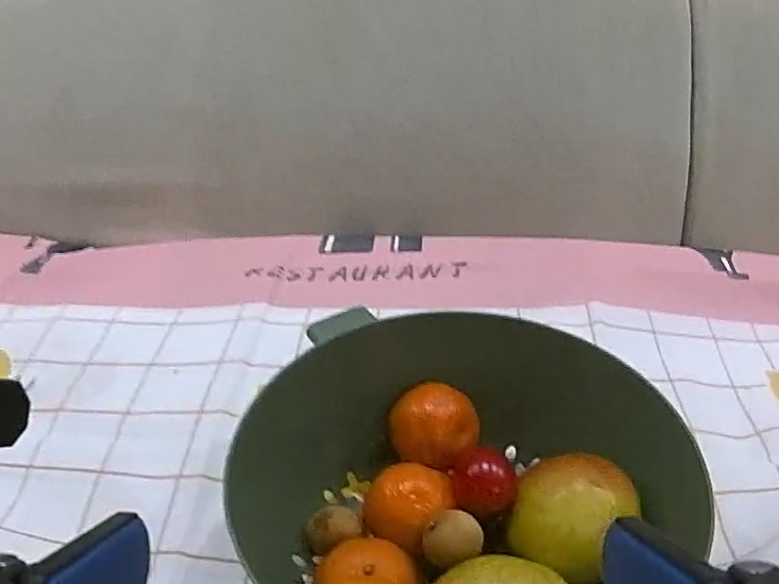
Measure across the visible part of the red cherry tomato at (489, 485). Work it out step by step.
Physical size: about 3.0 cm
Opposite edges: (455, 467), (514, 499)
Size in the image = sqrt((514 - 455)^2 + (499 - 467)^2) = 67 px
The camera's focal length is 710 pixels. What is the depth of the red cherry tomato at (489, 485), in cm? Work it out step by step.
Distance from the camera = focal length * physical size / size in the image = 710 * 3.0 / 67 = 31.8 cm
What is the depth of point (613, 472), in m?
0.295
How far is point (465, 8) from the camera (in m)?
0.538
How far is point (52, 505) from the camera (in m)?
0.353
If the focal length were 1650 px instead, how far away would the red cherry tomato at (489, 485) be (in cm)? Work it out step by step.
Distance from the camera = focal length * physical size / size in the image = 1650 * 3.0 / 67 = 73.9 cm
